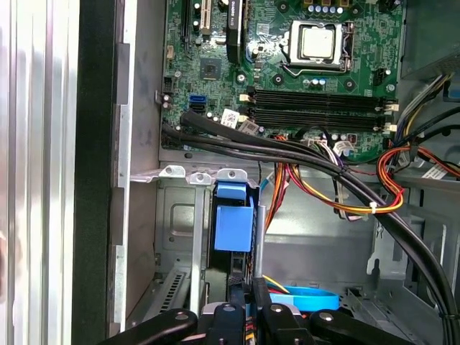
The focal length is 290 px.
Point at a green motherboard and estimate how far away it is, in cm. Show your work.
Location: (198, 70)
Edges: (164, 63), (398, 63)
Span in the image = 398 − 164 = 234 px
Physical span ≈ 24.7 cm
Distance from the camera = focal length × physical span ÷ span in the image = 290 × 24.7 ÷ 234 = 30.6 cm
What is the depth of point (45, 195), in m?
0.33
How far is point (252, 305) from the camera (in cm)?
12.9
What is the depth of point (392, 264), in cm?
26.7
